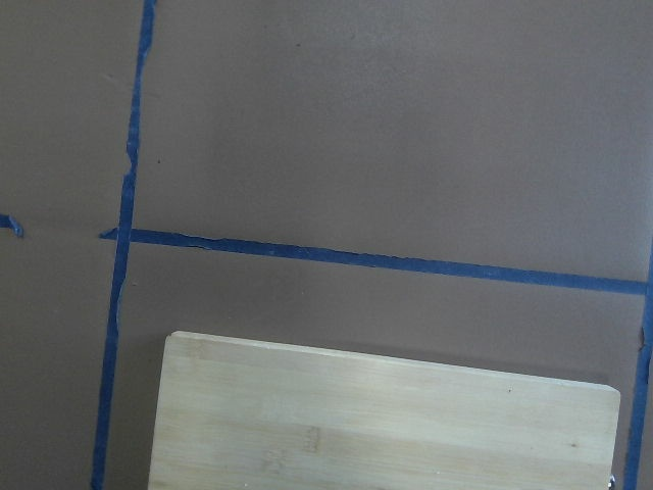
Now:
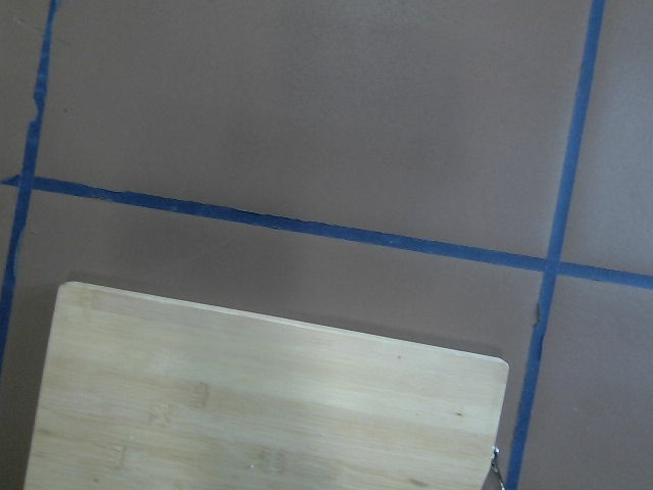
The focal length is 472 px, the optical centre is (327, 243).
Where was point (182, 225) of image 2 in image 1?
[280, 268]
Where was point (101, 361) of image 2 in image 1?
[211, 411]
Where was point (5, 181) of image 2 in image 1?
[103, 235]
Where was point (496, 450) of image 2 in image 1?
[612, 479]
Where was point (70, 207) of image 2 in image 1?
[169, 258]
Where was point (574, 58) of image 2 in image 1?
out of view
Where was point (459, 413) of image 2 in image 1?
[573, 444]
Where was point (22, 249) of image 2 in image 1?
[124, 302]
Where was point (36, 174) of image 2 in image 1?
[133, 226]
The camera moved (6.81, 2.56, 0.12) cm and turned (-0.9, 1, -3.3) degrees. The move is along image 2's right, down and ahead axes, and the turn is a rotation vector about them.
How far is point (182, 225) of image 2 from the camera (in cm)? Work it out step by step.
Same point in image 1: (280, 268)
Lens distortion: small
With the camera's turn undone = (280, 268) rotated by (0.9, -1, 3.3) degrees = (271, 258)
Parallax in x = 271 - 182 = 89 px
Pixels from centre = 271 - 327 = -56 px
Depth = (focal length × move right - pixels from centre × move ahead) / parallax = (472 × 6.81 - (-56) × 0.12) / 89 = (3214.32 - (-6.72)) / 89 = 3221.04 / 89 = 36.2 cm
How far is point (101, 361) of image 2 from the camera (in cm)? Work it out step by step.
Same point in image 1: (211, 411)
Lens distortion: small
With the camera's turn undone = (211, 411) rotated by (0.9, -1, 3.3) degrees = (194, 396)
Parallax in x = 194 - 101 = 93 px
Pixels from centre = 194 - 327 = -133 px
Depth = (focal length × move right - pixels from centre × move ahead) / parallax = (472 × 6.81 - (-133) × 0.12) / 93 = (3214.32 - (-15.96)) / 93 = 3230.28 / 93 = 34.7 cm
